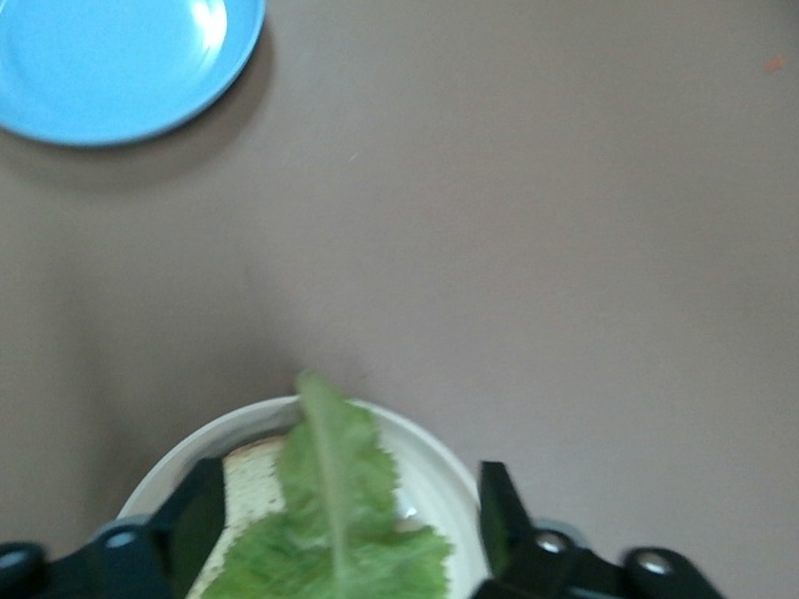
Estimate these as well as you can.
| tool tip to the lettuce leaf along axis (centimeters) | 6.5 |
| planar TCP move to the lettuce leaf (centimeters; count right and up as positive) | [-1.7, -6.9] |
